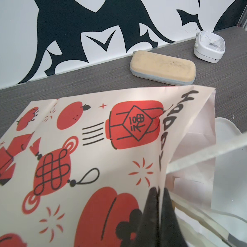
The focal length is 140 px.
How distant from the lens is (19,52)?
1.326 feet

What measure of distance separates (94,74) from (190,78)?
26.4 centimetres

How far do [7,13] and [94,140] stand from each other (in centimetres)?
35.3

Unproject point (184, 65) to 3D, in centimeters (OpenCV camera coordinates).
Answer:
(15.7, -13.9, 32.4)

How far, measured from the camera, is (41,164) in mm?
187

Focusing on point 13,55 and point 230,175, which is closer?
point 230,175

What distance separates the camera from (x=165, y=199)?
0.077 m

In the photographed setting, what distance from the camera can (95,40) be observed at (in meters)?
0.417

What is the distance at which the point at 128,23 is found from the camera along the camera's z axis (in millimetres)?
400

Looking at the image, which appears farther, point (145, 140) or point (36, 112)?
point (36, 112)

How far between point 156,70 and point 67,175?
0.287 meters

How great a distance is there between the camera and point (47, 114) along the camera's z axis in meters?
0.249

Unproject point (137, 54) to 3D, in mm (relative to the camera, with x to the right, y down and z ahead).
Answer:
(41, -175, 367)

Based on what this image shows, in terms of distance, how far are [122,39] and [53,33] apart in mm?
176

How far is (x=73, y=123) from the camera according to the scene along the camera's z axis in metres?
0.198

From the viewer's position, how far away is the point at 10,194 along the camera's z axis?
18.6cm

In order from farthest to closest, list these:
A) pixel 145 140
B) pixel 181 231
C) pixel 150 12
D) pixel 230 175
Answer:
pixel 150 12 → pixel 230 175 → pixel 145 140 → pixel 181 231
